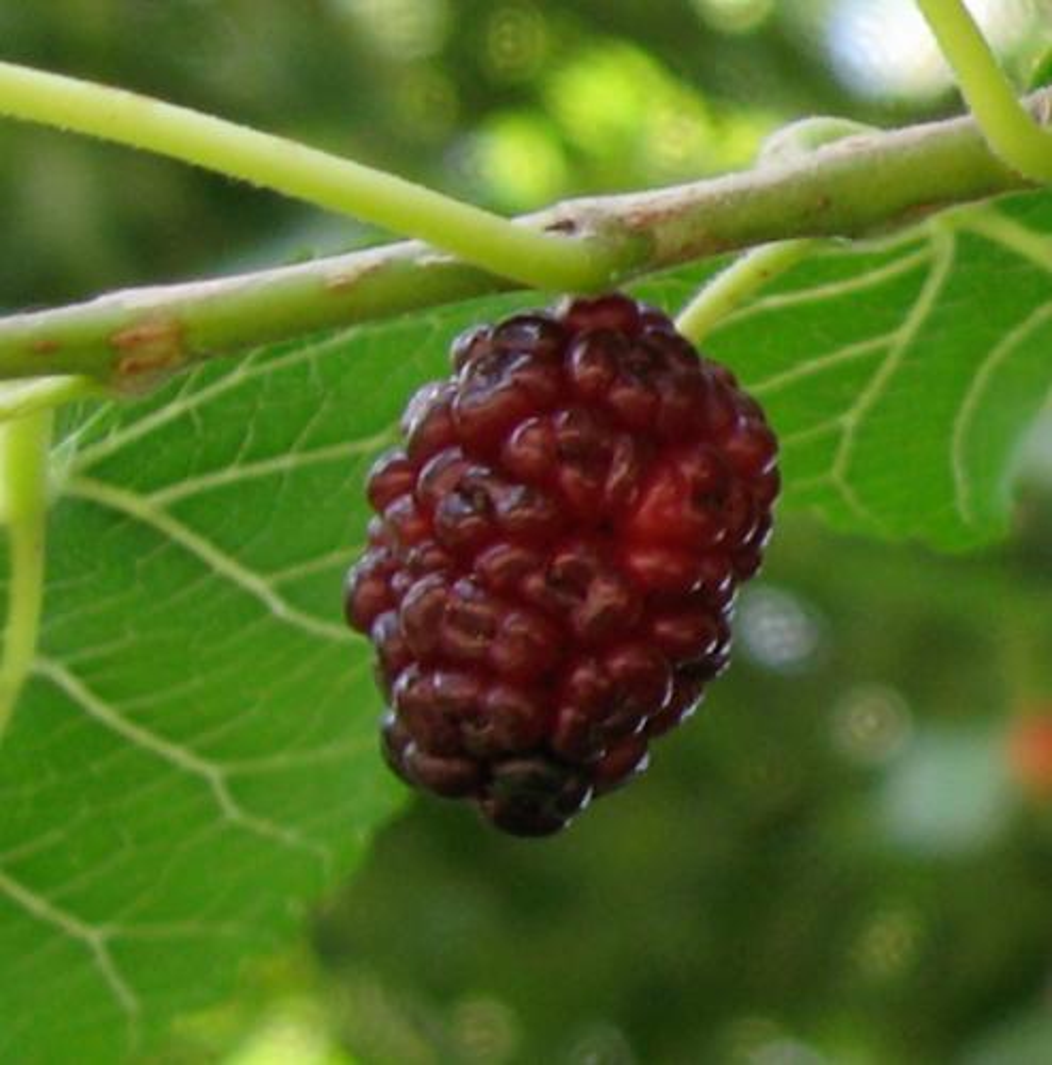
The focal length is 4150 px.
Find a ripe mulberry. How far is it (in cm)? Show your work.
Location: (559, 554)
Edges: (473, 797), (648, 307)
Apparent size = sqrt((648 - 473)^2 + (797 - 307)^2) = 520 px
Physical size: about 2.0 cm
Distance from the camera = focal length * physical size / apparent size = 4150 * 2.0 / 520 = 16.0 cm
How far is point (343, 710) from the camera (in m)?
0.206
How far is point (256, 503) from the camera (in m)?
0.194
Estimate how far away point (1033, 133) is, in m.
0.158
